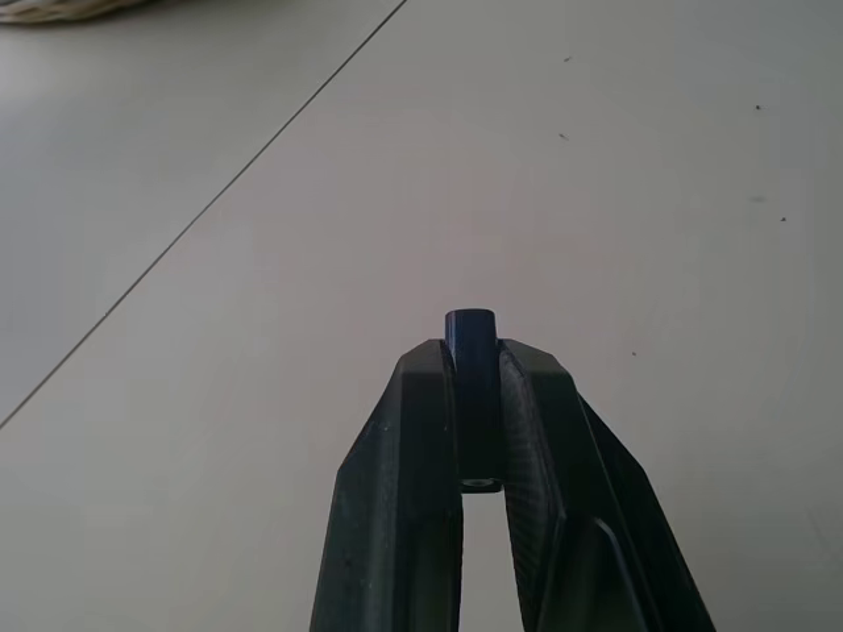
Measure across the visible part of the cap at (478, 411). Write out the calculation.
Real size ~ 3.3 cm
Edges: (468, 310), (486, 492)
Apparent size = sqrt((486 - 468)**2 + (492 - 310)**2) = 183 px
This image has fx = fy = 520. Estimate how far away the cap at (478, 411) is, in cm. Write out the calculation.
Depth = focal length * real size / apparent size = 520 * 3.3 / 183 = 9.4 cm
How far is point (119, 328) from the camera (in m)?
0.188
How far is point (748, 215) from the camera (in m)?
0.188
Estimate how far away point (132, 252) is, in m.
0.209
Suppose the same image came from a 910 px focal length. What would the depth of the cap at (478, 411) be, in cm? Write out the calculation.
Depth = focal length * real size / apparent size = 910 * 3.3 / 183 = 16.4 cm
